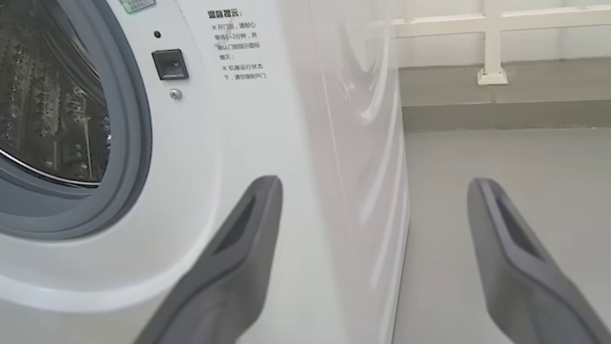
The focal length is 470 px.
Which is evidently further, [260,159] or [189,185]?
[189,185]

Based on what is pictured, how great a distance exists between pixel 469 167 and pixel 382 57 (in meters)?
0.460

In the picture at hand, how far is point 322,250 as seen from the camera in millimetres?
363

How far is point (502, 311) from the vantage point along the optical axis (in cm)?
8.7

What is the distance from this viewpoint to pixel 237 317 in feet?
0.277

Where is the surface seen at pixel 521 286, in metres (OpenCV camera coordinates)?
(0.036, 0.019, 0.078)

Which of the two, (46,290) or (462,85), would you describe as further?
(462,85)

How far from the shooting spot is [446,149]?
1.006m

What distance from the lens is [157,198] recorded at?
16.00 inches

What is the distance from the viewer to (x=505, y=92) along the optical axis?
3.427 feet

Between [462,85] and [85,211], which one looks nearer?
[85,211]

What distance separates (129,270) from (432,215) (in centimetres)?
53.5

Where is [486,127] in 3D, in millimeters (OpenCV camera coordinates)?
(415, -99, 1049)

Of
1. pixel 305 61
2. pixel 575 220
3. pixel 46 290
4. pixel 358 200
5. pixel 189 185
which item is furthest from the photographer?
pixel 575 220

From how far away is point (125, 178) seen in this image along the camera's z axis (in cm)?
39.9

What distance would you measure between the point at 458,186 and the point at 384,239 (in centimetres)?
37.2

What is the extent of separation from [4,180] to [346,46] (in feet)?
1.227

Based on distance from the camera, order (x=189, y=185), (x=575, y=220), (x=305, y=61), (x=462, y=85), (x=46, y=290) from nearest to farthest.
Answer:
(x=305, y=61)
(x=189, y=185)
(x=46, y=290)
(x=575, y=220)
(x=462, y=85)

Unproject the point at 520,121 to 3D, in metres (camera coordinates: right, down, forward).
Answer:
(0.485, -0.112, 1.023)

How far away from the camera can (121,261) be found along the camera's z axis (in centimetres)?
46.5

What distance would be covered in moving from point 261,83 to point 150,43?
0.285 ft

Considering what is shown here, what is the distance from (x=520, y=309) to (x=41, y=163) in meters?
0.575

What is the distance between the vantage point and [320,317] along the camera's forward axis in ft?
1.330
